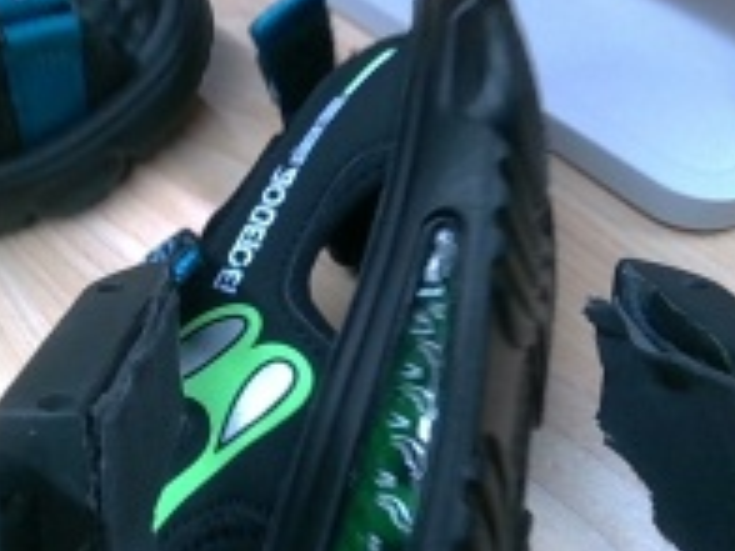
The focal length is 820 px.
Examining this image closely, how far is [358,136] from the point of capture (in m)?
0.146

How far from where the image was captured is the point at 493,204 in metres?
0.126

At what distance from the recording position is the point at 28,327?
210mm

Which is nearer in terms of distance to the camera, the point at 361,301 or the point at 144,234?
the point at 361,301

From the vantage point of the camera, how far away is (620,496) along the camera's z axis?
7.28 inches

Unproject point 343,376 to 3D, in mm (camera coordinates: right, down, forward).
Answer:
(-4, 15, 123)

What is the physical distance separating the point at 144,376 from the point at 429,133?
0.073 m

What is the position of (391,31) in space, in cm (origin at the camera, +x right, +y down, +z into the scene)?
(0.7, -7.7, 25.8)

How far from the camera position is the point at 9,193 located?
0.211 meters

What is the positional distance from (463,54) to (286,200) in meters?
0.040

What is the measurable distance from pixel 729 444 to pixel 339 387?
0.192 ft

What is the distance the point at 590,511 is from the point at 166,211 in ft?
0.445

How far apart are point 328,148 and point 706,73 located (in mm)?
143

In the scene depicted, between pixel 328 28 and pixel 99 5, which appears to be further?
pixel 99 5

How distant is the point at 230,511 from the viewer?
0.412ft

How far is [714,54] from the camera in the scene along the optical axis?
0.790ft

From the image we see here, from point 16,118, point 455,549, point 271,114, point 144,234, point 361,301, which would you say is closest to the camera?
point 455,549

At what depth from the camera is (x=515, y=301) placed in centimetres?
12.9

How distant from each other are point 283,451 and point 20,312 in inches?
4.67

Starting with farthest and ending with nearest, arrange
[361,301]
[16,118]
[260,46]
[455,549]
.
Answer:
[16,118], [260,46], [361,301], [455,549]

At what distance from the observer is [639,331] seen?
0.309 feet

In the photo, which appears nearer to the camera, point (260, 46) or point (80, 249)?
point (260, 46)

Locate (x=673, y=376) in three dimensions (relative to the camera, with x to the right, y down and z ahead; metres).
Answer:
(0.031, 0.010, 0.085)
